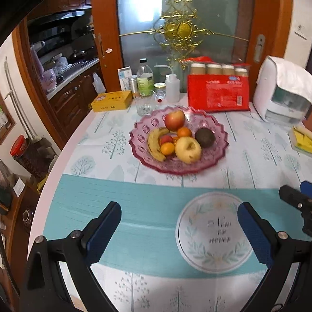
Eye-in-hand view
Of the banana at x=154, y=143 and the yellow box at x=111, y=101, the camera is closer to the banana.
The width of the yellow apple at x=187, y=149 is 3 inches.
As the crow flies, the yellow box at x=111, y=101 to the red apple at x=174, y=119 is 14 inches.
